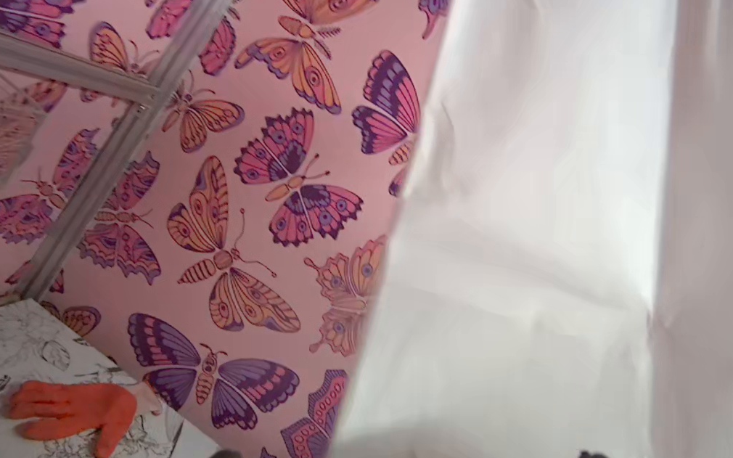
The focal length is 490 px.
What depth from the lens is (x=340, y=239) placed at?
0.875m

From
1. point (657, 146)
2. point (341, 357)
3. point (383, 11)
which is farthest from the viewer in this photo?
point (341, 357)

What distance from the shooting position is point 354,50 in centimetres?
84.6

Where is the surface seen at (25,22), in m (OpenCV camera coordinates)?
(-0.404, -0.234, 0.621)

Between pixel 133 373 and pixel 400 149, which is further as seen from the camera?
pixel 133 373

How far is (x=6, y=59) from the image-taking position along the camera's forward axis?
589 millimetres

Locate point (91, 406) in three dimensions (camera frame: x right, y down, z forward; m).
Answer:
(-0.397, 0.241, 0.777)

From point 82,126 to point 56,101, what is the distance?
82 mm

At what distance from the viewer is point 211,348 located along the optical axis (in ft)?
3.017

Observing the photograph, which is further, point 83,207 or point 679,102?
point 83,207

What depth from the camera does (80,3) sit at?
2.186 ft

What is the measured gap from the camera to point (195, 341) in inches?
36.32

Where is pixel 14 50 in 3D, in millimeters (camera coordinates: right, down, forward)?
(-392, -191, 587)

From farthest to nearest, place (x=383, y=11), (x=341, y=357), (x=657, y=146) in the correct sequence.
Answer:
(x=341, y=357)
(x=383, y=11)
(x=657, y=146)

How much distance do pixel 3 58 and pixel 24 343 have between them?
42.6cm

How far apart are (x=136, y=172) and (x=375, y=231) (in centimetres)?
43.5

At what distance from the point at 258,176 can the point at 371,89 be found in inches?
9.62

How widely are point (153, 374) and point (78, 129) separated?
1.366 feet

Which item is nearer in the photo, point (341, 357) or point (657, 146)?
point (657, 146)

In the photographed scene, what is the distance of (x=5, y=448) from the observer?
66.4 centimetres

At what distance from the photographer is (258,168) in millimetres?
884

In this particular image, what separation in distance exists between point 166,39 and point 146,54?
4.1 cm

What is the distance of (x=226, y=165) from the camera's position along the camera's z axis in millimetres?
891
